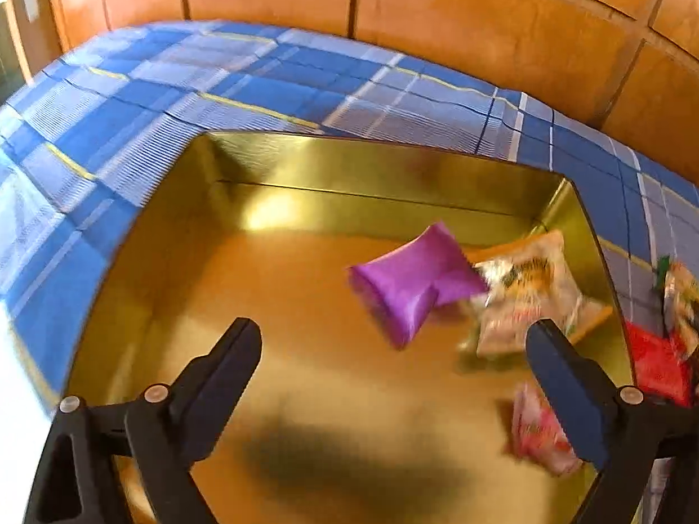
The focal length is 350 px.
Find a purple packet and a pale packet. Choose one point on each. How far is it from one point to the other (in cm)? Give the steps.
Purple packet: at (413, 280), depth ~ 18.8 cm
Pale packet: at (531, 291), depth ~ 18.1 cm
Difference across the image ~ 6.7 cm
Depth difference = 18.8 - 18.1 = 0.7 cm
Total distance = sqrt(difference across the image**2 + depth difference**2) = sqrt(6.7**2 + 0.7**2) = 6.7 cm
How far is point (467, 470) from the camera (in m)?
0.148
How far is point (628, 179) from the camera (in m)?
0.336
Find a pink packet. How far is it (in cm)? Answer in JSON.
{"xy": [537, 432], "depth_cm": 14.4}
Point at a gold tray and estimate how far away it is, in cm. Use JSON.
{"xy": [170, 269], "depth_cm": 19.8}
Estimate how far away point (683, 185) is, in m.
0.367
